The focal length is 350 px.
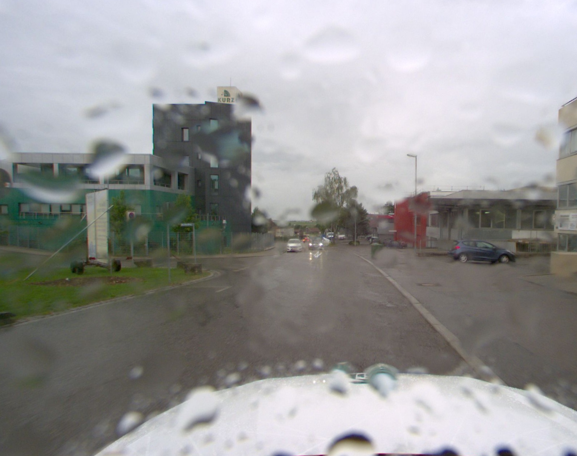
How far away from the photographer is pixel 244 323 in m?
6.83

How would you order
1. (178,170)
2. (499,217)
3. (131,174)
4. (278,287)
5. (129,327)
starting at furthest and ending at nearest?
(178,170) > (499,217) > (131,174) > (278,287) > (129,327)

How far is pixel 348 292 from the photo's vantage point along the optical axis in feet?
32.3

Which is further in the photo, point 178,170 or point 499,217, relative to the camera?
point 178,170

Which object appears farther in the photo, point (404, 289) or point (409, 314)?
point (404, 289)

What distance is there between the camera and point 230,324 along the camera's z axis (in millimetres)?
6791

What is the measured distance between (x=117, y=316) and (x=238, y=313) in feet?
8.07

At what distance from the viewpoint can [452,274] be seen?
515 inches

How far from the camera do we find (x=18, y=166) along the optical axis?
56.1 m

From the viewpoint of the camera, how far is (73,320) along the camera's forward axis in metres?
7.96

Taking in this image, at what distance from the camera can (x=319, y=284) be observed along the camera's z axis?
1228 centimetres

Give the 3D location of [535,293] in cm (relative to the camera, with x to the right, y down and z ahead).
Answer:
(627, 165, 784)

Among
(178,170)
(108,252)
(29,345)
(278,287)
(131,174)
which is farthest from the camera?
(178,170)

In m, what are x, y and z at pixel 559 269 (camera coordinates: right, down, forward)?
(10.25, 1.52, 11.50)

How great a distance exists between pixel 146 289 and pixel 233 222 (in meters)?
43.5

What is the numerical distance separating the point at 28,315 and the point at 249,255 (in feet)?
86.7

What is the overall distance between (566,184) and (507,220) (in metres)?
12.5

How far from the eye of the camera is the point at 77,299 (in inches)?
410

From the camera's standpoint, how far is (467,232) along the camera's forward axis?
32391 mm

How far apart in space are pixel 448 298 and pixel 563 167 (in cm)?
1856

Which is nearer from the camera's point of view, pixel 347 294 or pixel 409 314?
pixel 409 314

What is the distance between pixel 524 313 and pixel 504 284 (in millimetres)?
4519

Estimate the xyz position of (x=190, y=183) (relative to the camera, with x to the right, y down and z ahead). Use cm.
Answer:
(-1355, -627, 5559)
